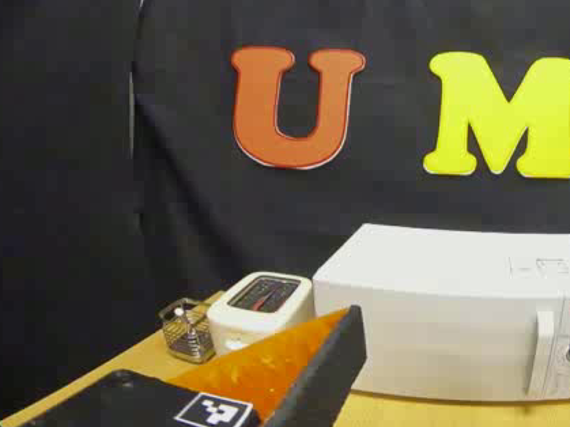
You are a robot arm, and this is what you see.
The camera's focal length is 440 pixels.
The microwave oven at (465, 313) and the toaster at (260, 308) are 13 in apart.
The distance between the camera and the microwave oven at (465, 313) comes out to 21 in.
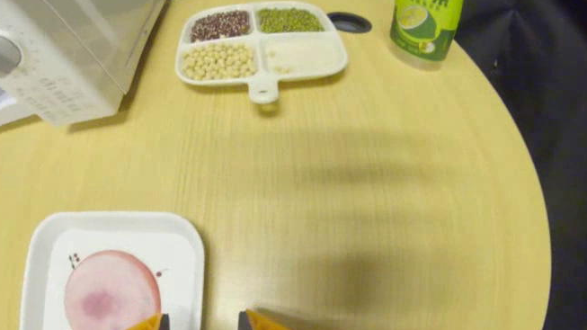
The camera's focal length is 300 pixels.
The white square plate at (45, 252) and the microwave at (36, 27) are 8 in apart.
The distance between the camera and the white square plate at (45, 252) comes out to 6 in.
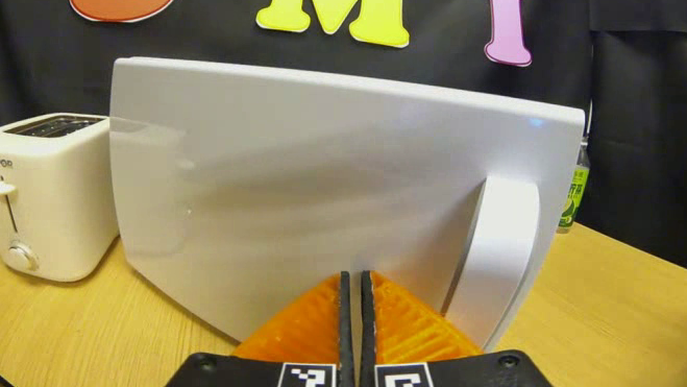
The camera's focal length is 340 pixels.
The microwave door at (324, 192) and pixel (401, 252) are 2 in apart.
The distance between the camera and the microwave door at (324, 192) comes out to 6 in.
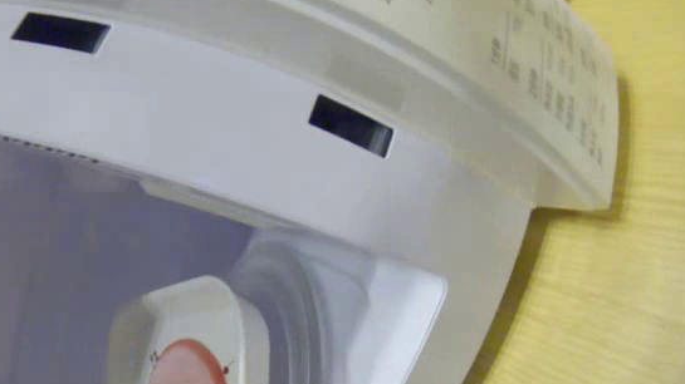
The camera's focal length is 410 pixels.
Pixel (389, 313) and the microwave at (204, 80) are 4 in apart.
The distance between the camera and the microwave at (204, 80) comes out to 4 in.
